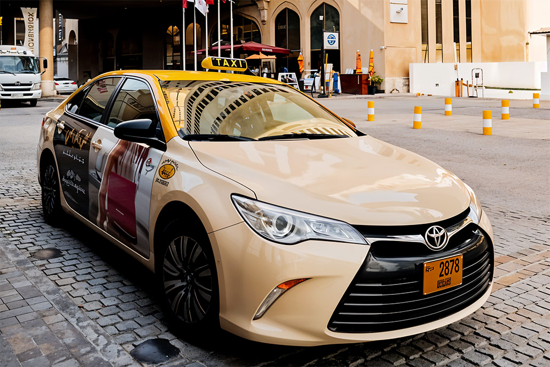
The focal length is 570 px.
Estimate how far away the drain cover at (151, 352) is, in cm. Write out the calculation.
Endpoints: (133, 358), (173, 345)
True size ≈ 23.8 cm
Apparent size = √((173 - 133)² + (358 - 345)²) = 42 px
Distance from the camera = focal length · true size / apparent size = 570 · 23.8 / 42 = 323.0 cm
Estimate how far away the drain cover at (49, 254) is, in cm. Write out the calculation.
Endpoints: (32, 256), (61, 251)
True size ≈ 25.6 cm
Apparent size = √((61 - 32)² + (256 - 251)²) = 29 px
Distance from the camera = focal length · true size / apparent size = 570 · 25.6 / 29 = 503.2 cm
